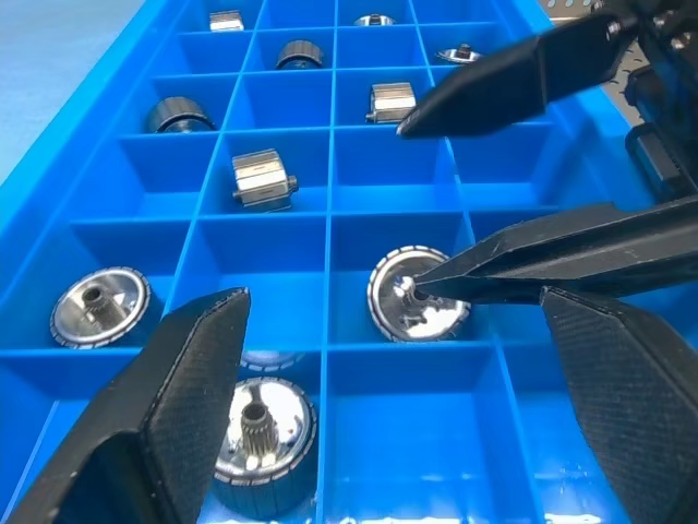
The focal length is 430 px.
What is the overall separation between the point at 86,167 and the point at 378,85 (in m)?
0.143

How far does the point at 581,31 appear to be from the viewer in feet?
0.428

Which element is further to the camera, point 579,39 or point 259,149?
point 259,149

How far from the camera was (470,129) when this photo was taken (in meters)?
0.151

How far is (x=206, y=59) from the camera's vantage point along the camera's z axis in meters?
0.270

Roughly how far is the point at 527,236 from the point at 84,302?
0.473 ft

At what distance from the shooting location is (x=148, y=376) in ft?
0.212

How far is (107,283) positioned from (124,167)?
72 mm

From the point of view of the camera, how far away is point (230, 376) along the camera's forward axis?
0.289 ft

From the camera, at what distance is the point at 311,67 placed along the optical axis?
0.249m

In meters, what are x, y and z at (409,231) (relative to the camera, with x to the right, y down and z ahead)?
(0.023, -0.012, 0.170)

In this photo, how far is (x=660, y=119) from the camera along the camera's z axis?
0.121 m

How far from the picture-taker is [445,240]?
0.566ft

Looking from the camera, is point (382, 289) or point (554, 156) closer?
point (382, 289)

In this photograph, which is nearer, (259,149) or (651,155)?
(651,155)

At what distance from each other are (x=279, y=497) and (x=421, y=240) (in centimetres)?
10.4

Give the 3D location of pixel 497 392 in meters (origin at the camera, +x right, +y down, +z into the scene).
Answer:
(0.043, 0.038, 0.126)

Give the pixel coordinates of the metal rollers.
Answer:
(420, 298)
